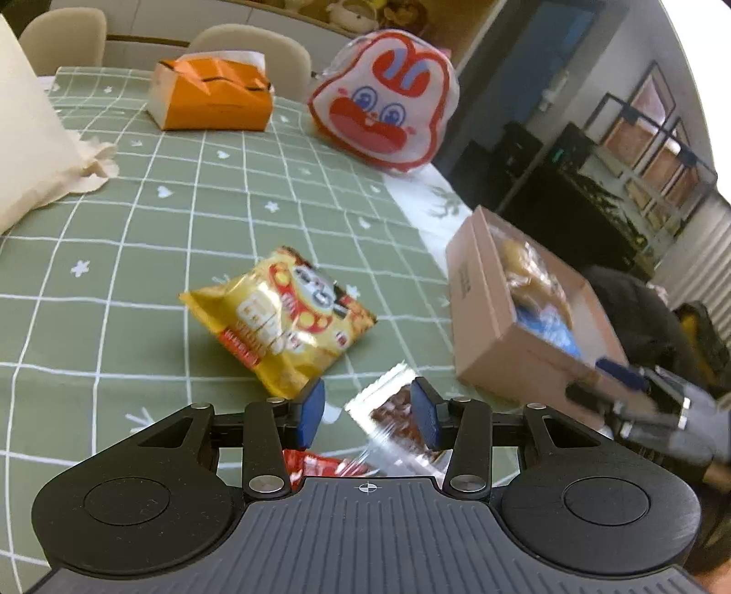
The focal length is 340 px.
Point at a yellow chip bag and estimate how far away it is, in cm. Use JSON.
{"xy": [279, 320], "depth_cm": 17.1}
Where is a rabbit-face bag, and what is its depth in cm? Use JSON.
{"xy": [389, 101], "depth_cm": 42.0}
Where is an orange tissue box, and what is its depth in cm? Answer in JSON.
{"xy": [215, 96], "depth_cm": 31.3}
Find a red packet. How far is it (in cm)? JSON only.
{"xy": [320, 466], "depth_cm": 14.6}
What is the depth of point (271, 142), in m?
0.393
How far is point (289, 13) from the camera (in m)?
0.835
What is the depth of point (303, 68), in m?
0.772
